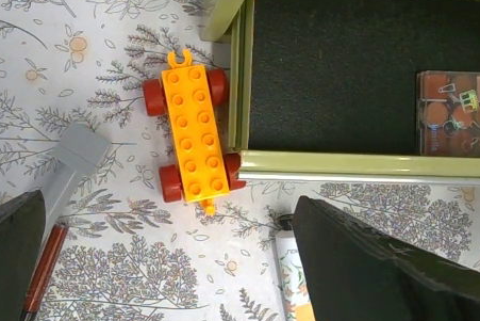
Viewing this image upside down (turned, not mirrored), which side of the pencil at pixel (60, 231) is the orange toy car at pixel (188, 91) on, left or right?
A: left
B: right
A
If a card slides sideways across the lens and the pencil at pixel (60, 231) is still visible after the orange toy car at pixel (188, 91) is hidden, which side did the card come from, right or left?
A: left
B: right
B
